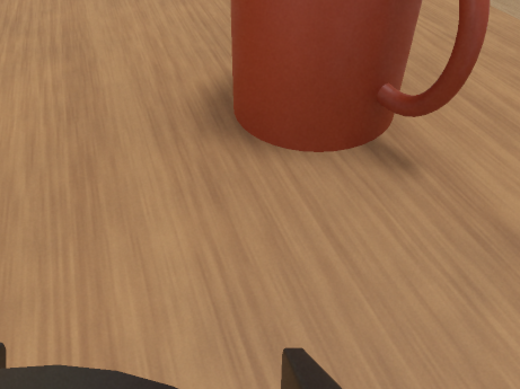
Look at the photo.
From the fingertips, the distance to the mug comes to 154 mm.
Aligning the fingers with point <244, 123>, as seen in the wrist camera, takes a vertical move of 77 mm up.
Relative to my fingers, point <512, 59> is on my right.
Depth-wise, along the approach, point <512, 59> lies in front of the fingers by 182 mm.
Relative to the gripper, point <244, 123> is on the right.
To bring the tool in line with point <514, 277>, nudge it right.
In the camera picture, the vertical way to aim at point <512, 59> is up.
